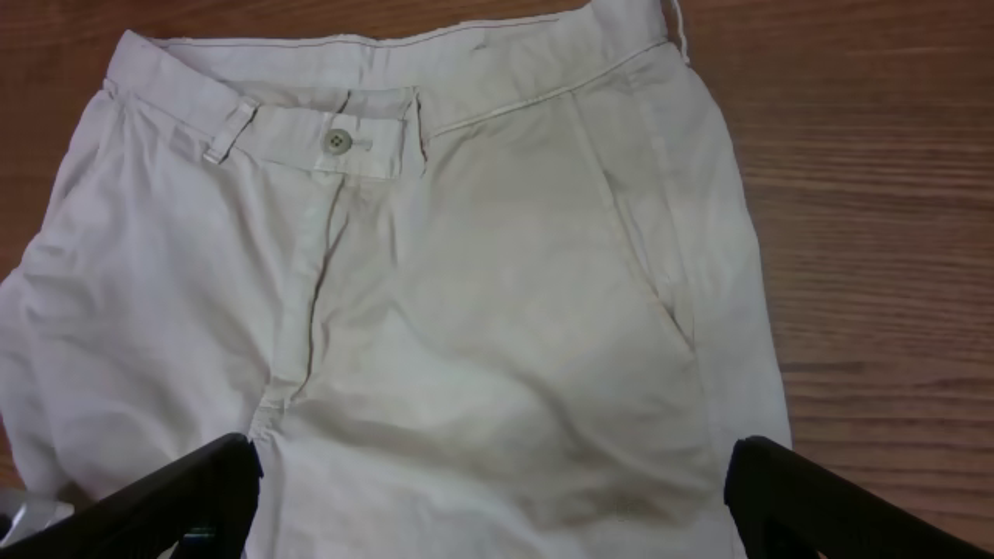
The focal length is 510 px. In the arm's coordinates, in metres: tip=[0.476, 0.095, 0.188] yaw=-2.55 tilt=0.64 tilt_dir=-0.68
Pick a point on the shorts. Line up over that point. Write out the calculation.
Shorts: at (392, 261)
Where the gripper would land: (566, 400)
Error right in the image ~ -0.109 m
Error up in the image ~ 0.083 m
Image right, in the arm's axes = (cos(yaw), sin(yaw)) = (cos(-2.55), sin(-2.55)) = (-0.830, -0.558)
Image up, in the arm's axes = (-sin(yaw), cos(yaw)) = (0.558, -0.830)
Move = error right * image right + error up * image up = -0.109 * (-0.830, -0.558) + 0.083 * (0.558, -0.830) = (0.137, -0.008) m
Goal = tip + move = (0.476, 0.095) + (0.137, -0.008) = (0.613, 0.087) m
Length of the move = sqrt(0.137**2 + (-0.008)**2) = 0.137 m
Lined up before the move (within 0.02 m)? 0.137 >= 0.02, so no
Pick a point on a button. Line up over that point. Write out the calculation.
Button: at (336, 138)
Where the gripper would land: (566, 400)
Error right in the image ~ -0.153 m
Error up in the image ~ 0.170 m
Image right, in the arm's axes = (cos(yaw), sin(yaw)) = (cos(-2.55), sin(-2.55)) = (-0.830, -0.558)
Image up, in the arm's axes = (-sin(yaw), cos(yaw)) = (0.558, -0.830)
Move = error right * image right + error up * image up = -0.153 * (-0.830, -0.558) + 0.170 * (0.558, -0.830) = (0.222, -0.056) m
Goal = tip + move = (0.476, 0.095) + (0.222, -0.056) = (0.698, 0.039) m
Length of the move = sqrt(0.222**2 + (-0.056)**2) = 0.229 m
Lined up before the move (within 0.02 m)? 0.229 >= 0.02, so no
